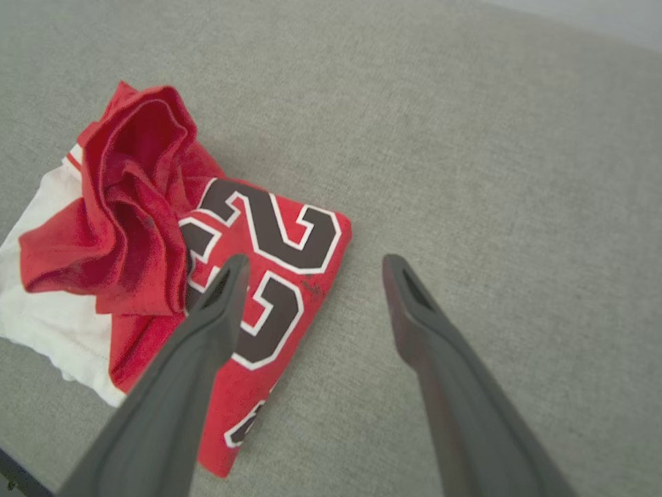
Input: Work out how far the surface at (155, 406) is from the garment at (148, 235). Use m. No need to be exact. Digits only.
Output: 0.11
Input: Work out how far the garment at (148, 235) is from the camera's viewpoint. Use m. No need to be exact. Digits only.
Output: 0.15
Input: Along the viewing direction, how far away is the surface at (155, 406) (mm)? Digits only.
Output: 61
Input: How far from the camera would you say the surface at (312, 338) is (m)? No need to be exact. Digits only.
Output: 0.19
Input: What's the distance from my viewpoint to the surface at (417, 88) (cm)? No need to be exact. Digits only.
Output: 26
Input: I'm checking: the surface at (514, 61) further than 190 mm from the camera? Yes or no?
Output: yes
